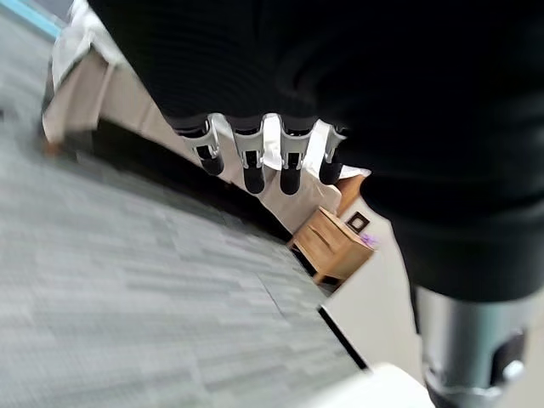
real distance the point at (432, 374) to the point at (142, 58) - 106 mm.
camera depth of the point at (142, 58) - 64 mm.
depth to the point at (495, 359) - 58 mm.
